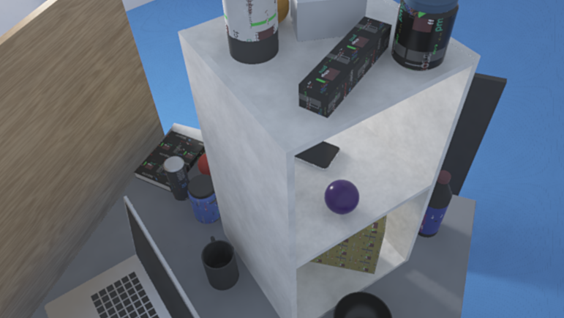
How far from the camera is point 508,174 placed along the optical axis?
2463 mm

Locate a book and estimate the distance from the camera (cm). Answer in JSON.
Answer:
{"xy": [167, 149], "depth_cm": 137.7}

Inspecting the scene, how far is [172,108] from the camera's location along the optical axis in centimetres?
289.2

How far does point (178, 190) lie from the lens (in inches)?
48.69

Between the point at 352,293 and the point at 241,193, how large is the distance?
14.72 inches

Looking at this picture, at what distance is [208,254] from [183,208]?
22.0 cm

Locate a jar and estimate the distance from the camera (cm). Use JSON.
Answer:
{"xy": [424, 24], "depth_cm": 60.5}

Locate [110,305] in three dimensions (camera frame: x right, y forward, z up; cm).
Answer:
(-39.8, 106.8, -34.1)

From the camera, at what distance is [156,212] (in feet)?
4.124

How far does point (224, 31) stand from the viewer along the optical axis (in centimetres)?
74.8

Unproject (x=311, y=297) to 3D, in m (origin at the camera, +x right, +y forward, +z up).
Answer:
(0.069, 1.068, -0.320)

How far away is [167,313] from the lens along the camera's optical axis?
1.052 m

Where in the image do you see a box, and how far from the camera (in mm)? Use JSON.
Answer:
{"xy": [344, 67], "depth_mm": 614}

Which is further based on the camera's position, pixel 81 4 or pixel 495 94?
pixel 495 94

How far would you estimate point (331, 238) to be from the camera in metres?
0.829

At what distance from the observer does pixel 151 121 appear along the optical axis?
147.2 cm

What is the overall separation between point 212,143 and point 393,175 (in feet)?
1.188

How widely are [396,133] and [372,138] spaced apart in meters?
0.071

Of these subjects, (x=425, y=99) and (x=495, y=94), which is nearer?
(x=425, y=99)
